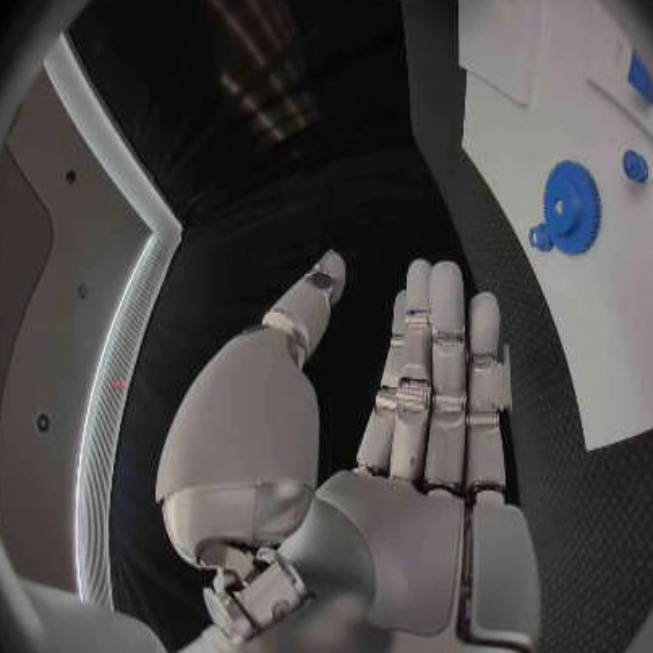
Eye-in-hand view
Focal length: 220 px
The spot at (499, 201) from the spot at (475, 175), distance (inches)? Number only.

3.1

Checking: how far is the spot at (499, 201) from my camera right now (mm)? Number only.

220

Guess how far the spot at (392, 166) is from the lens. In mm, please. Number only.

1056

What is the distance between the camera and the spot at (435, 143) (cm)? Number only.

42.3

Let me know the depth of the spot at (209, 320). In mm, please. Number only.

1104

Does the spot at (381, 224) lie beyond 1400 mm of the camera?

No

